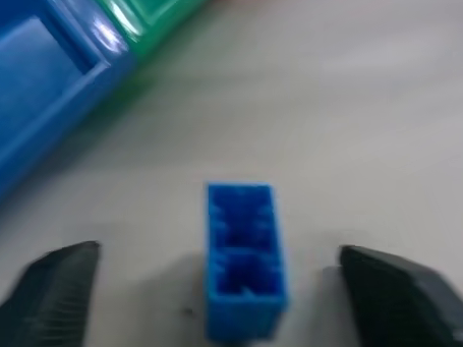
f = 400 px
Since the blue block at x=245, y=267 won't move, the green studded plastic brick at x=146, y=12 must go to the right in the image to meet it.
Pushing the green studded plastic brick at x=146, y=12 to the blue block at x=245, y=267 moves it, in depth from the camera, closer
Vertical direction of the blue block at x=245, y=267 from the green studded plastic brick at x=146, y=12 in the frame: down
